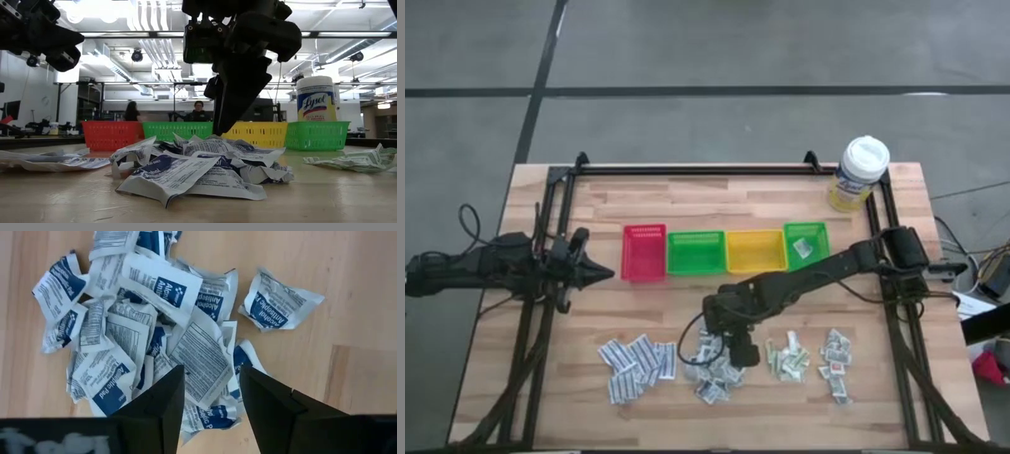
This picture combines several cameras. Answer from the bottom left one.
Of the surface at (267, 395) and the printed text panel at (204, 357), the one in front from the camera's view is the surface at (267, 395).
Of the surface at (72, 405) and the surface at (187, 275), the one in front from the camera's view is the surface at (187, 275).
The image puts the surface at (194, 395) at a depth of 12.7cm.
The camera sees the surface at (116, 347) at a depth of 13.1cm.
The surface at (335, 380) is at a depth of 13.3cm.
